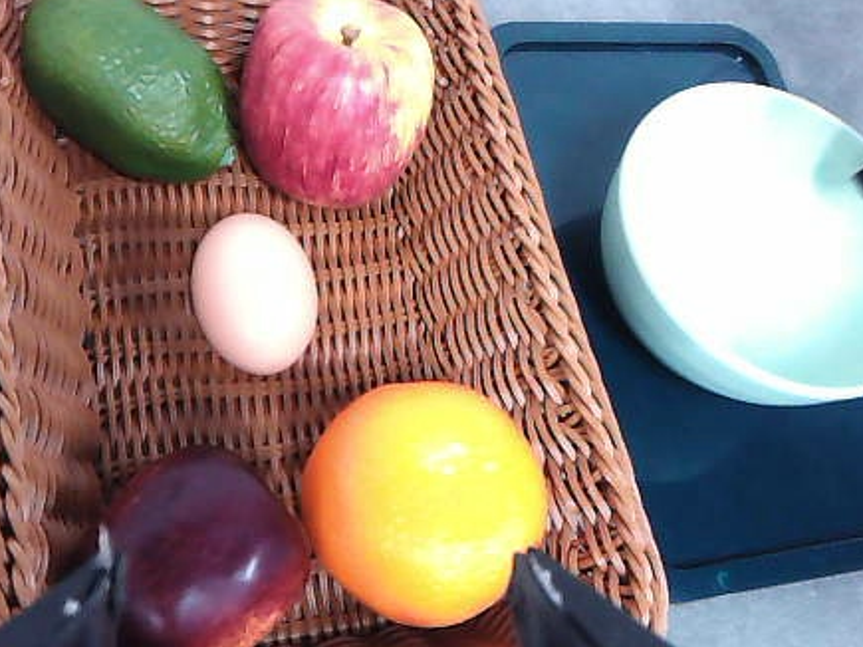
Comparing the real sizes of the apple @ (338, 64) and the egg @ (254, 298), the larger is the apple.
Carrying the orange @ (423, 481) to the egg @ (254, 298) means a horizontal move to the left in the frame.
The apple @ (338, 64), compared to the green avocado @ (123, 80), appears on the right side in the image.
the on-screen vertical direction for getting the egg @ (254, 298) to the green avocado @ (123, 80) is up
Vertical direction in the photo, the apple @ (338, 64) to the egg @ (254, 298): down.
The vertical direction in the picture that takes the apple @ (338, 64) to the orange @ (423, 481) is down.
